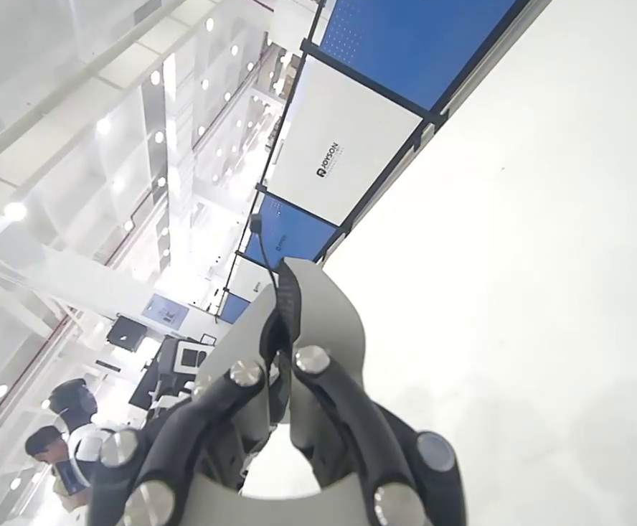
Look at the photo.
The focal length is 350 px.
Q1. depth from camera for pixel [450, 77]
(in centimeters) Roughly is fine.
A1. Close to 229 cm.

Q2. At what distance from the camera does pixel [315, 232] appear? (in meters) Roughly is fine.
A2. Estimated at 3.60 m.

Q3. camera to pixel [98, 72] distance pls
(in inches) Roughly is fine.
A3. Depth: 249 in.

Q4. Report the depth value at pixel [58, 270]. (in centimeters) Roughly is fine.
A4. It's roughly 485 cm from the lens.

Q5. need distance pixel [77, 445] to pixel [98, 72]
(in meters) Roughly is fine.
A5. 7.62 m

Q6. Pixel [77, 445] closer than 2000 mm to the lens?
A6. yes

